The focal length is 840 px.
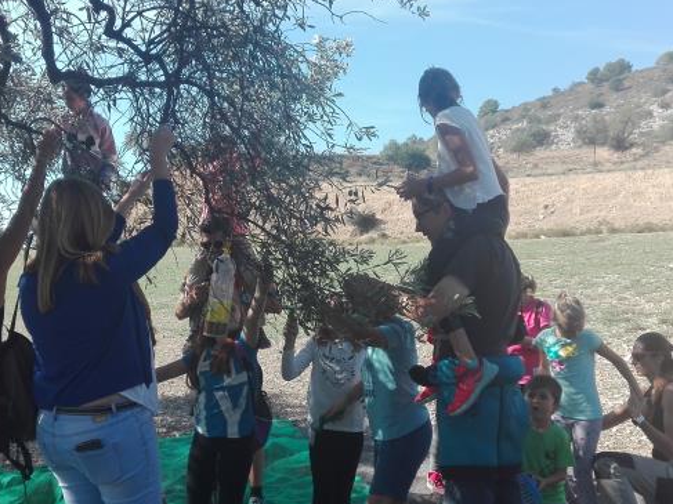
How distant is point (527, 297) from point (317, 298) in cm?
309

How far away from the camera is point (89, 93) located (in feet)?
13.9

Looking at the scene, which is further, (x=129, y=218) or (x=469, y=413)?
(x=129, y=218)

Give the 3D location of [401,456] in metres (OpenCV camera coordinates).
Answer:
(0.33, 1.03, 4.23)

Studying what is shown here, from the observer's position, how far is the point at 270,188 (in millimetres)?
4070

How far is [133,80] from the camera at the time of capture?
13.8 feet

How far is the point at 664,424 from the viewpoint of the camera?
5212 millimetres

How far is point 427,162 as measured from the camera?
4.60 m

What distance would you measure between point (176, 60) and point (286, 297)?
1.39 m

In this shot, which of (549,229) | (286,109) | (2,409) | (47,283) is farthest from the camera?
(549,229)

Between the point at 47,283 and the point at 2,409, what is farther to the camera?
the point at 2,409

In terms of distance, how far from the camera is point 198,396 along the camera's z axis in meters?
4.50

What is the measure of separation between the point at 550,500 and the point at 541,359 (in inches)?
49.1

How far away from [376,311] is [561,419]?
268cm

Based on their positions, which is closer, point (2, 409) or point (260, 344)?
point (2, 409)

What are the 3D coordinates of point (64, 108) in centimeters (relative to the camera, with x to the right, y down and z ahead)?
(-171, -91, 523)

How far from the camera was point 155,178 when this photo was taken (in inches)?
122

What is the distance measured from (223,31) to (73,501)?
242 centimetres

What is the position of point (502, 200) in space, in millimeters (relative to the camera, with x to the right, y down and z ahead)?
(755, -233, 3847)

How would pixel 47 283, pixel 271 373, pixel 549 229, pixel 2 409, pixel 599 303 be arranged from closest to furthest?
pixel 47 283 → pixel 2 409 → pixel 271 373 → pixel 599 303 → pixel 549 229

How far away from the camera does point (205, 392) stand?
445cm

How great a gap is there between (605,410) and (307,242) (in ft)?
22.4

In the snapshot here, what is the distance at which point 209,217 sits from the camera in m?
3.99
